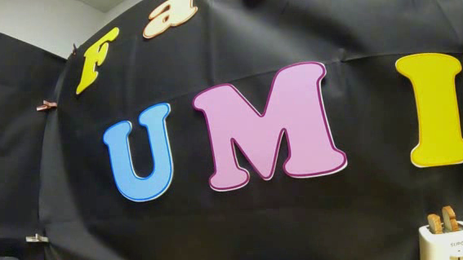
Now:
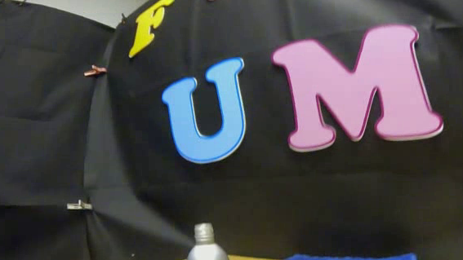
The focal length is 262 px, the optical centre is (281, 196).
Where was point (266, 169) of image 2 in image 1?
[195, 206]
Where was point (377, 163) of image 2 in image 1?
[289, 198]
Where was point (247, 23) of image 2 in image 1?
[175, 65]
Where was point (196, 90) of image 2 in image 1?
[131, 133]
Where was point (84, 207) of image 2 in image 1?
[41, 240]
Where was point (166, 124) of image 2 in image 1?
[108, 164]
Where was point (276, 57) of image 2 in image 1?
[196, 102]
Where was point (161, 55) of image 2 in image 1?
[103, 93]
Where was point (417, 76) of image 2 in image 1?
[322, 114]
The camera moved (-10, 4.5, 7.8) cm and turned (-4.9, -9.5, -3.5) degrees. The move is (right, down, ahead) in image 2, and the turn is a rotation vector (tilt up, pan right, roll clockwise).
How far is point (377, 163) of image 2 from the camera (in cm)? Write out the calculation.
Same point in image 1: (289, 198)
Lens distortion: too large to triangulate
Depth by eye ~ 59.1 cm
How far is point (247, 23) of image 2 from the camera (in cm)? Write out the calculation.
Same point in image 1: (175, 65)
Lens distortion: too large to triangulate
Depth by eye ~ 68.6 cm
